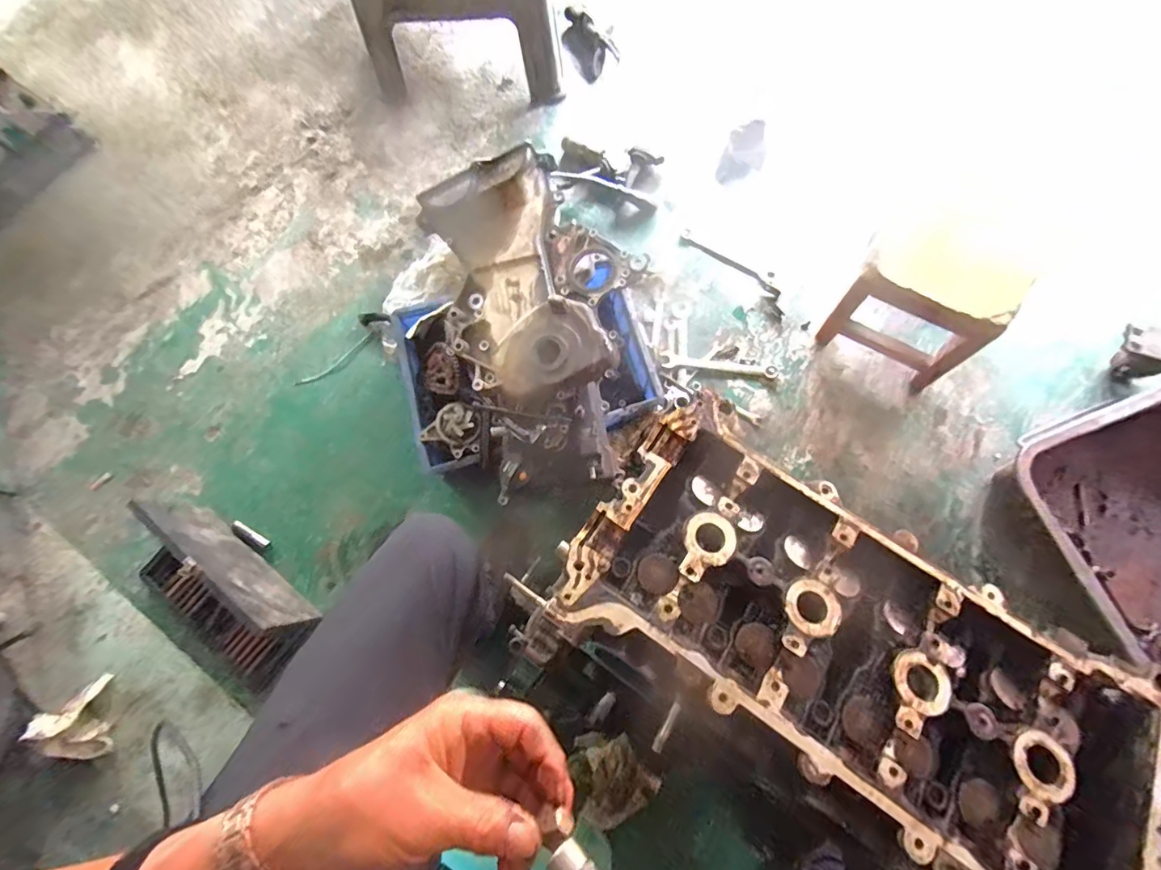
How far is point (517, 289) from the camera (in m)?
0.767
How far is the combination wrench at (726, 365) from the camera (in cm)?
99.5
